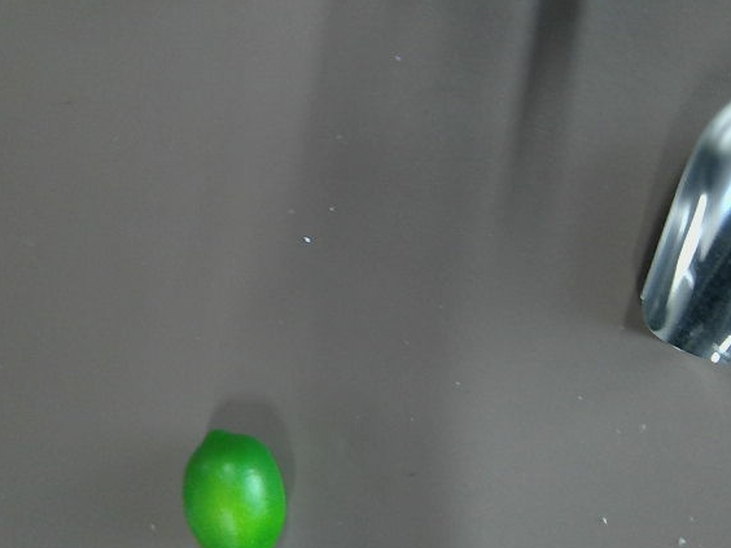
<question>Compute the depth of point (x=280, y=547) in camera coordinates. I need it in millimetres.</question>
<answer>355 mm.</answer>
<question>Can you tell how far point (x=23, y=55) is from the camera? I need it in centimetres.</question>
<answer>38.1 cm.</answer>
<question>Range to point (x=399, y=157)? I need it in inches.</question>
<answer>13.6 in.</answer>
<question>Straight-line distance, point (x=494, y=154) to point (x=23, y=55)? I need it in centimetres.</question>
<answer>30.3 cm.</answer>
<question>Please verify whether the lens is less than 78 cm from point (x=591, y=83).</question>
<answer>Yes.</answer>
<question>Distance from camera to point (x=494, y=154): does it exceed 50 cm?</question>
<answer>No.</answer>
